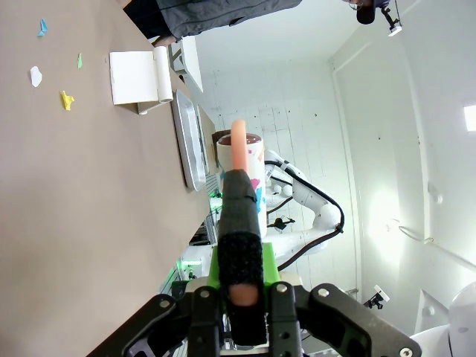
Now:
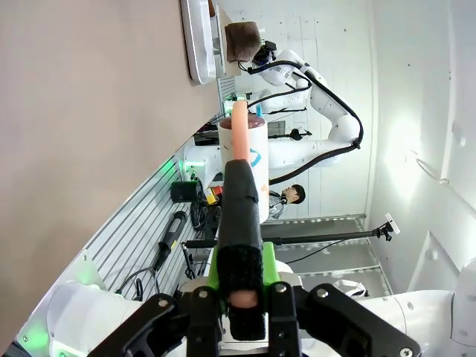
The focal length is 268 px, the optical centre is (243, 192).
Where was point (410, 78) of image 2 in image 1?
[381, 151]
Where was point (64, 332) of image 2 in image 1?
out of view
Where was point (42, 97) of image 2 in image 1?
[85, 216]
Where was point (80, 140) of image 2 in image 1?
[114, 252]
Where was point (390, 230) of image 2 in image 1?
[381, 299]
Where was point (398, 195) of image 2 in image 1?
[386, 265]
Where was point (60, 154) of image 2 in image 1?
[102, 264]
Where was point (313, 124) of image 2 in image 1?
[295, 211]
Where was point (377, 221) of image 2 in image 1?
[368, 293]
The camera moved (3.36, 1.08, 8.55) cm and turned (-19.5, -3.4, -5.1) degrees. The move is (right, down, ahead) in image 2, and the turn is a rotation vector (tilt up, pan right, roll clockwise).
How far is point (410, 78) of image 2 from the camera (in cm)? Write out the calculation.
Same point in image 1: (381, 151)
Lens distortion: too large to triangulate
Estimated depth ≈ 251.0 cm
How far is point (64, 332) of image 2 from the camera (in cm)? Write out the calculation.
Same point in image 1: out of view, so can't triangulate
Estimated depth ≈ 29.1 cm
